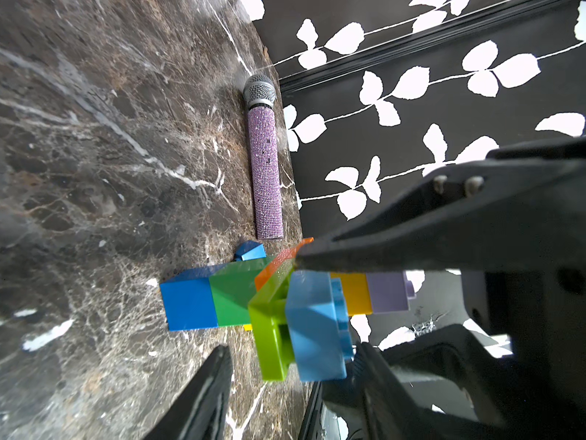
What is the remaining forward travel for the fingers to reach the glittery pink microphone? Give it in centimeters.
27.1cm.
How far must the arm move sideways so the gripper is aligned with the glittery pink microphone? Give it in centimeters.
Left: 3.2cm.
